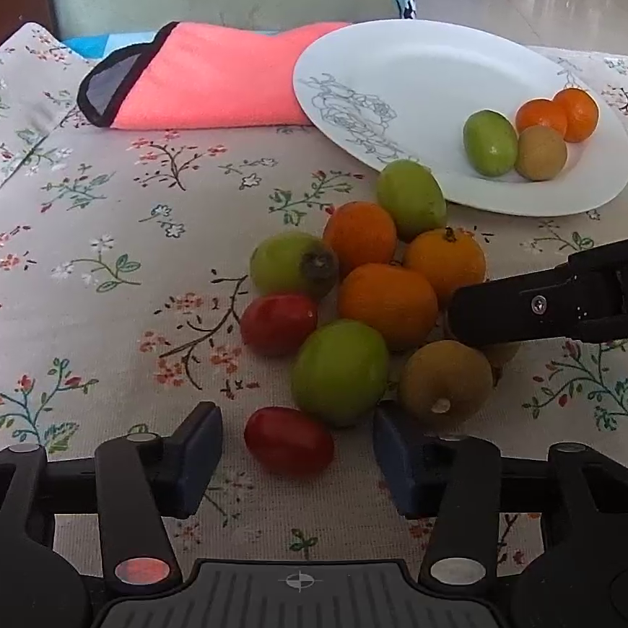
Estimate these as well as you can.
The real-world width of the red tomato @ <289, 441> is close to 1.1 inches.
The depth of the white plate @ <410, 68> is 12.8 inches.
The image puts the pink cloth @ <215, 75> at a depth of 11.5 inches.
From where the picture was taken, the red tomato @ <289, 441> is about 5.9 inches away.
